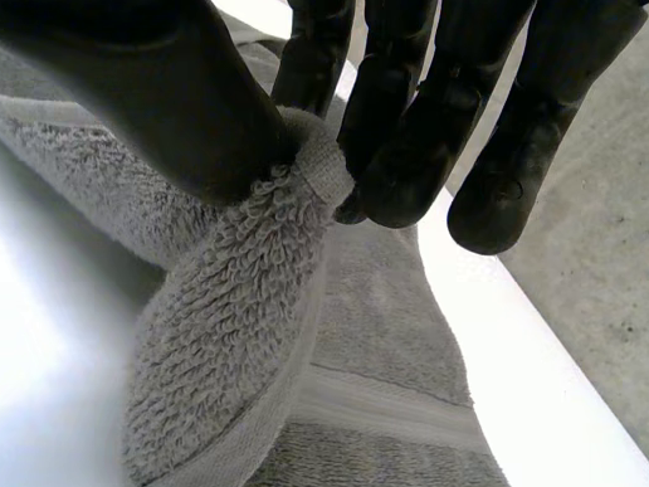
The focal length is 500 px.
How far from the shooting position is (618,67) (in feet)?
2.062

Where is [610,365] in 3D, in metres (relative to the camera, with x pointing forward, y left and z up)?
(0.599, -0.354, -0.151)

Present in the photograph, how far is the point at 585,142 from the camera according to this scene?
2.121 feet

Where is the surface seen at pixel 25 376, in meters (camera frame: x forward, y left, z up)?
(0.180, 0.109, -0.049)

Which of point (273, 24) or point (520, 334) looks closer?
point (520, 334)

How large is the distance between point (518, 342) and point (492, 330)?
50 millimetres

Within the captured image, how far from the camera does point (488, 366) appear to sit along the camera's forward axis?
45.3 centimetres

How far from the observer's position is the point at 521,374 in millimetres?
489

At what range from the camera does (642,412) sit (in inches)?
22.49

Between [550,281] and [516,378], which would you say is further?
[550,281]

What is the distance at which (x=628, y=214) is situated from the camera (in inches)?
23.79

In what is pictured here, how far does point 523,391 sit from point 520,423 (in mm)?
52

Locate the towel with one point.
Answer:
[247,301]

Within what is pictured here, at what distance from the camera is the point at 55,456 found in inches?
6.70

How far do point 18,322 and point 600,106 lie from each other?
0.686m

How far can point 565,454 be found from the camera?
1.422ft

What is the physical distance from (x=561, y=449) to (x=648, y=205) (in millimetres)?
330

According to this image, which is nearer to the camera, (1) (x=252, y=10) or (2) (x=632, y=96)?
(2) (x=632, y=96)
